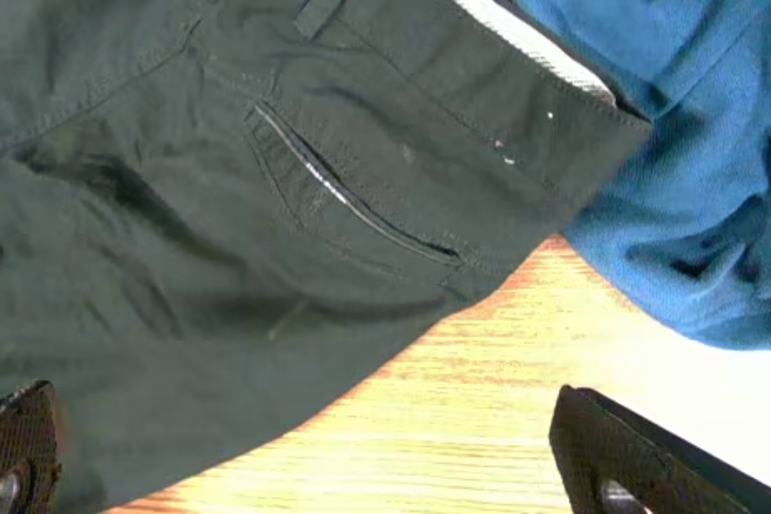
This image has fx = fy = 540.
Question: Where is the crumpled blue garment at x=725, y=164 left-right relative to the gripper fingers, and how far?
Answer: 15.4 centimetres to the right.

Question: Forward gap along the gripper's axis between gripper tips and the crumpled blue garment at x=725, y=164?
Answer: 12.2 centimetres.

